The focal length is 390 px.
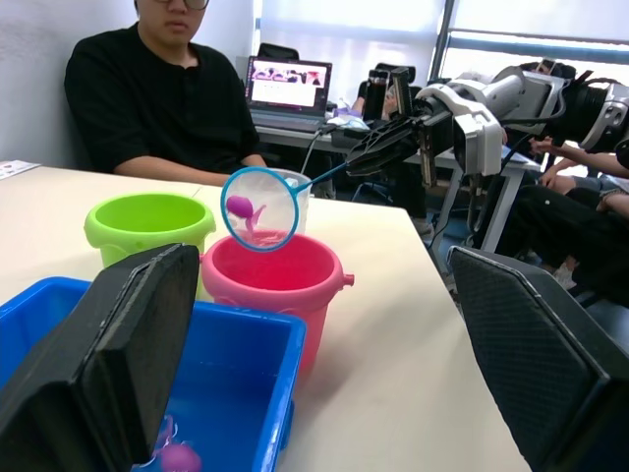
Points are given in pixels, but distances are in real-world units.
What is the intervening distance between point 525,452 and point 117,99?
101.8 cm

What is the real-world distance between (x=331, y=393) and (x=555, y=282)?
0.289 metres

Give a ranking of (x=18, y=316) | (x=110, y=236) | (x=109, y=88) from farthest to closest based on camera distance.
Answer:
(x=109, y=88) > (x=110, y=236) > (x=18, y=316)

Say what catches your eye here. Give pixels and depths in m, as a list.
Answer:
- person (161, 99): 0.951 m

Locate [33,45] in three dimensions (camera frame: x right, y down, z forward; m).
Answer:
(-0.583, -0.396, 0.816)

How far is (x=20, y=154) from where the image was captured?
2.639 feet

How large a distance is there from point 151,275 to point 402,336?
0.375 metres

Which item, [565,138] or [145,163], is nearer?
[565,138]

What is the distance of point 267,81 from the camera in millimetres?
1450

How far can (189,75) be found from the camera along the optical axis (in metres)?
0.981

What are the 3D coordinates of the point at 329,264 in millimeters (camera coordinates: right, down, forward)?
(20, 30, 356)

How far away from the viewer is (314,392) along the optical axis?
0.327m

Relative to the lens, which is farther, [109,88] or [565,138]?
[109,88]

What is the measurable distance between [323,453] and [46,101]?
952 millimetres

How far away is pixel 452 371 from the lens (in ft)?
1.212

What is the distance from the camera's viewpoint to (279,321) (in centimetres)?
27.4

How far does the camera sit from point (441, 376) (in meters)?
0.361

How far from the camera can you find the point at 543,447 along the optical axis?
6.5 centimetres
